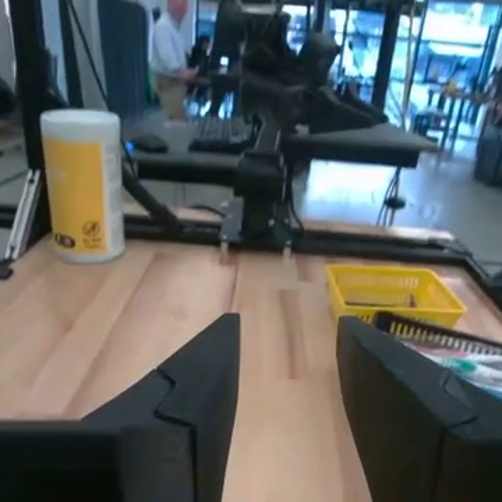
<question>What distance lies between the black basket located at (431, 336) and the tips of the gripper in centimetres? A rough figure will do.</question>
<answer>Approximately 44 cm.</answer>
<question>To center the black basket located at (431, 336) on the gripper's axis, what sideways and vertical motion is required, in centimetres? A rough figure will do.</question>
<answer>18 cm to the right, then 20 cm down.</answer>
